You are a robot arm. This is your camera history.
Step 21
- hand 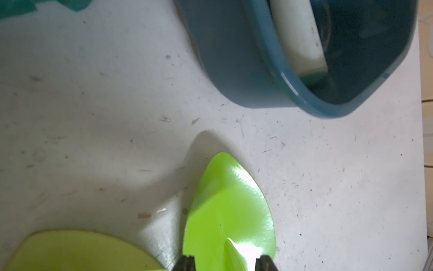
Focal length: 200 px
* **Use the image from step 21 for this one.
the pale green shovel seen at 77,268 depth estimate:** 8.7 cm.
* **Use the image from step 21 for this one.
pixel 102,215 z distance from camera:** 9.9 cm.
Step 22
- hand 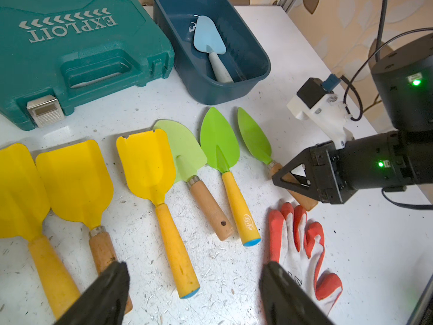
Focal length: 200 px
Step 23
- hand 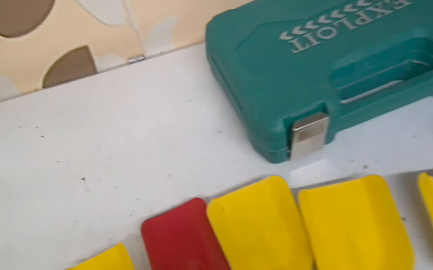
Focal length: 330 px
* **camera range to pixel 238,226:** 28.1 cm.
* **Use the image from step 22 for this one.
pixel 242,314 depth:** 26.3 cm.
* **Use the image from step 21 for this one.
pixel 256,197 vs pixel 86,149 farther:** Pixel 256,197.
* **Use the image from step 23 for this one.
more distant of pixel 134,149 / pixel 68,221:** Pixel 134,149.
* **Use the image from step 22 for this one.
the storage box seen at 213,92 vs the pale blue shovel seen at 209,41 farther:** The pale blue shovel.
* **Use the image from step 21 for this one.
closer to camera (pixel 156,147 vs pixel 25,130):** Pixel 25,130.
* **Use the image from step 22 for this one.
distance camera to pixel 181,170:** 29.9 cm.
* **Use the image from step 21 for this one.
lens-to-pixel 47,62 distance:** 8.9 cm.
